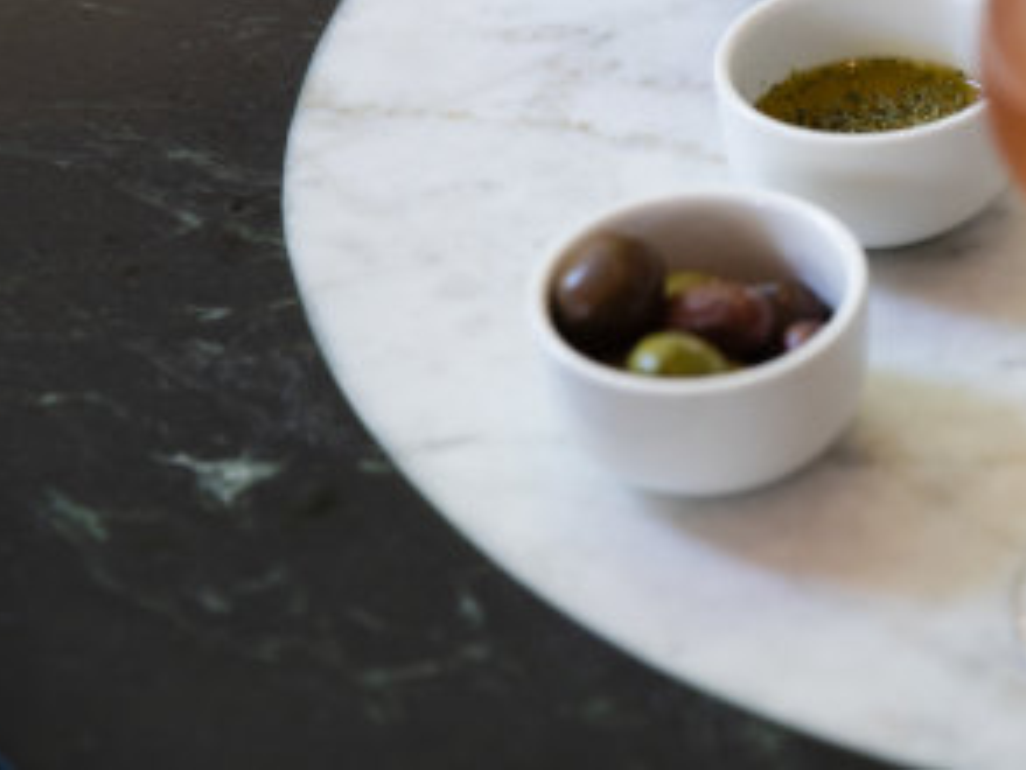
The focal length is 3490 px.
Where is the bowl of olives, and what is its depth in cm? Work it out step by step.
Pixel: (705, 337)
Edge pixels: (541, 348), (866, 327)
Size in the image = √((866 − 541)² + (348 − 327)²) = 326 px
Real size ≈ 7.0 cm
Distance = focal length × real size / size in the image = 3490 × 7.0 / 326 = 74.9 cm
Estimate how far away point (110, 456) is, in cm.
77.0
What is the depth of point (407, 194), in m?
0.858
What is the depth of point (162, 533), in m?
0.748
